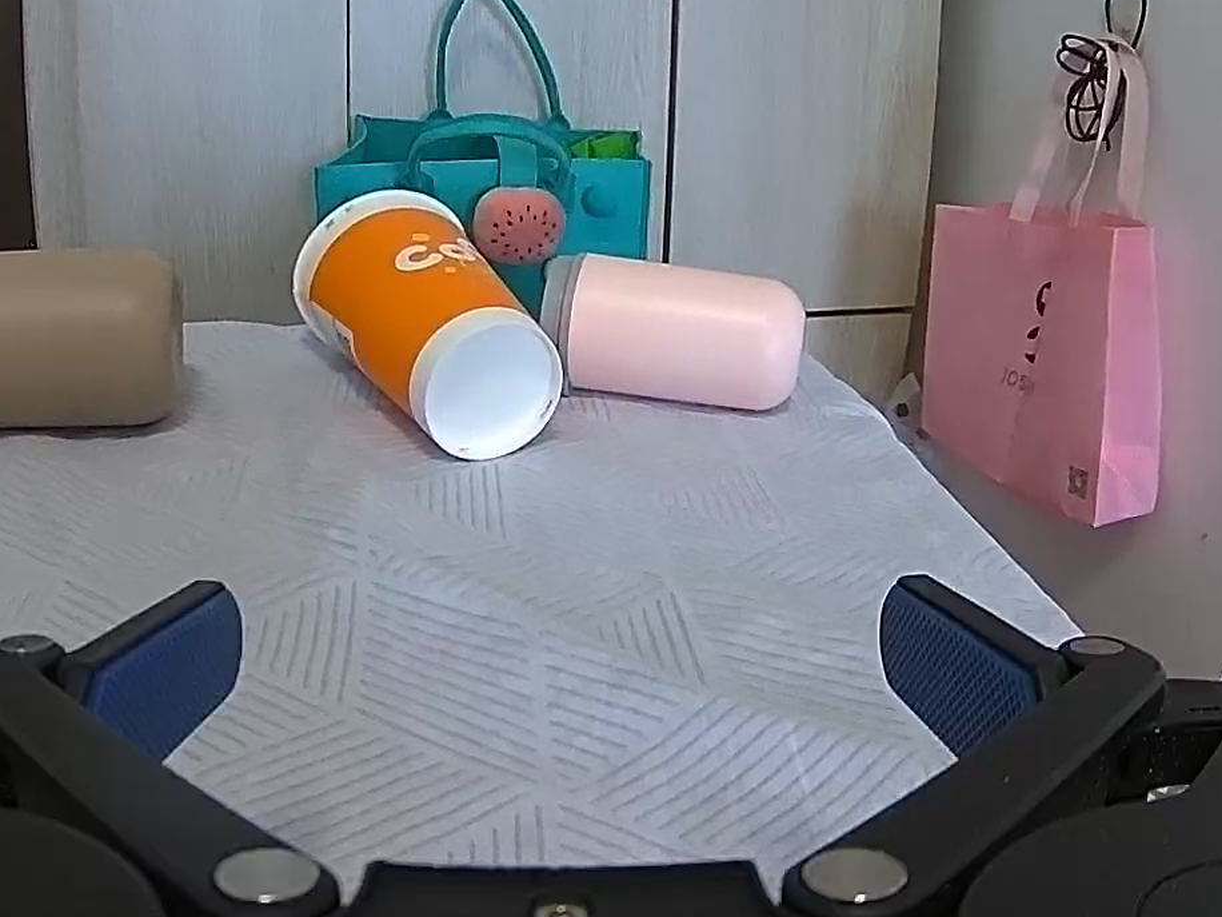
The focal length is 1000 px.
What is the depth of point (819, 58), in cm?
108.3
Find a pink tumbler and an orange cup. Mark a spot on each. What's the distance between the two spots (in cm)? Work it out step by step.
Pink tumbler: at (674, 333), depth ≈ 42.5 cm
Orange cup: at (392, 284), depth ≈ 39.9 cm
Offset in the image plane ≈ 11.8 cm
Depth offset = 42.5 − 39.9 = 2.6 cm
Total distance = √(offset in the image plane² + depth offset²) = √(11.8² + 2.6²) = 12.1 cm
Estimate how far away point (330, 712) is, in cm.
23.6
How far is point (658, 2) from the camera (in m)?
1.02
